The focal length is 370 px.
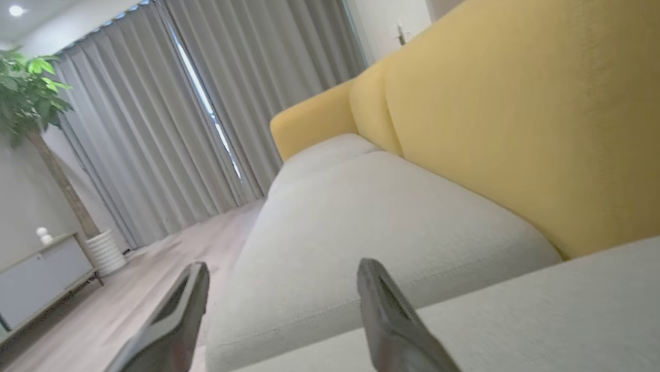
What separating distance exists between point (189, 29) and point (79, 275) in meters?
2.345

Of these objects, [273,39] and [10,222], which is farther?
[273,39]

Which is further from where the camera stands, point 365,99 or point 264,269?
point 365,99

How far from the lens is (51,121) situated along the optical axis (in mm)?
2748

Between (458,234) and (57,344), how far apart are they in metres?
2.237

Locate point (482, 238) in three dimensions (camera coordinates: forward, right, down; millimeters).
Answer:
(558, 217, 77)

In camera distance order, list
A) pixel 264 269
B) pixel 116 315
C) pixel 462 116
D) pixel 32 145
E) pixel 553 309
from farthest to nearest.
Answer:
pixel 32 145, pixel 116 315, pixel 462 116, pixel 264 269, pixel 553 309

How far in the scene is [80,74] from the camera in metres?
3.428

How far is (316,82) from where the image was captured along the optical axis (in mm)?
3545

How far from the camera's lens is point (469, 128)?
2.559ft

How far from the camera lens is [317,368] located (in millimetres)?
339

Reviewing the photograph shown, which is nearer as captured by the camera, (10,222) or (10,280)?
(10,280)

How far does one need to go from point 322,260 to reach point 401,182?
376 mm

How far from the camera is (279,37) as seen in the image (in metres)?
3.468

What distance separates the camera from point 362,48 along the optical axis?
3332mm

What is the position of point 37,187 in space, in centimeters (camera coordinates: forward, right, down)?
(285.8, -248.2, -1.1)

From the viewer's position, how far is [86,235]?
2.947m

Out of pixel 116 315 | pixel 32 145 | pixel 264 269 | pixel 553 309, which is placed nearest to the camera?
pixel 553 309

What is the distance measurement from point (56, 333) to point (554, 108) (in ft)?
8.587

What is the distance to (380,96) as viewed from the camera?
1604 millimetres

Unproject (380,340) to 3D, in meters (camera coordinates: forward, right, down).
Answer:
(0.084, 0.012, 0.036)

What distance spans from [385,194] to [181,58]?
3225mm

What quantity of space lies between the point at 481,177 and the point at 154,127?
11.331ft
